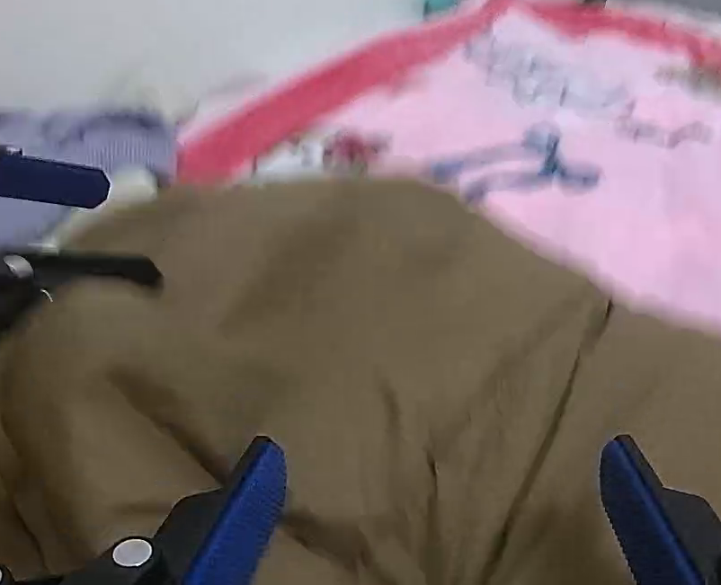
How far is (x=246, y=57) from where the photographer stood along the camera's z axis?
3.654ft

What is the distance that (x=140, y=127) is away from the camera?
657mm

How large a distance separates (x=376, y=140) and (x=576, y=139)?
0.917 ft

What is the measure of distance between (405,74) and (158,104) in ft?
1.54

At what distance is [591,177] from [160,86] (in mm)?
790

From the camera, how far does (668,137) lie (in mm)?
718

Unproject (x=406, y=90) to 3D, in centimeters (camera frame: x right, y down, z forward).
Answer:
(7.1, -34.1, 89.5)

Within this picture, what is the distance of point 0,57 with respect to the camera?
26.96 inches

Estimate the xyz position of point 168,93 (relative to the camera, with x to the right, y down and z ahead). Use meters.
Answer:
(-0.380, -0.383, 0.989)

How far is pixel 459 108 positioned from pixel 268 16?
1.867 feet

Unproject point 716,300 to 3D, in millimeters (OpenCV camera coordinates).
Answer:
(333, 5, 447)

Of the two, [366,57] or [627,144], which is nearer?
[627,144]

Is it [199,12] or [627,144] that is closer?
[627,144]

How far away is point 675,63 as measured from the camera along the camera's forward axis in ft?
3.22

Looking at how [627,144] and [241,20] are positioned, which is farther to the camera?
[241,20]

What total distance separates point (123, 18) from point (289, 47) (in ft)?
1.46

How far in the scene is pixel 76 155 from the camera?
24.70 inches

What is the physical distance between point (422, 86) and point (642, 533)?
0.91m

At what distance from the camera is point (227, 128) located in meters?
0.82

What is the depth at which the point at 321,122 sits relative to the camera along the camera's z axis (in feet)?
2.67

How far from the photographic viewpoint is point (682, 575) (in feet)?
0.22
